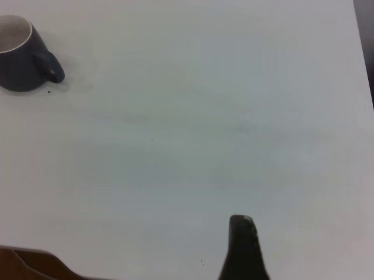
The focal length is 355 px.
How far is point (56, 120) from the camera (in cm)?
54.4
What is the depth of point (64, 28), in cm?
63.4
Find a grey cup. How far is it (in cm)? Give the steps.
Pixel: (20, 55)
Endpoints: (32, 24), (32, 90)
Apparent size = 90 - 24 = 66 px
Real size ≈ 10.1 cm
Distance from the camera = focal length × real size / apparent size = 355 × 10.1 / 66 = 54.3 cm
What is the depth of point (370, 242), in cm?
46.0
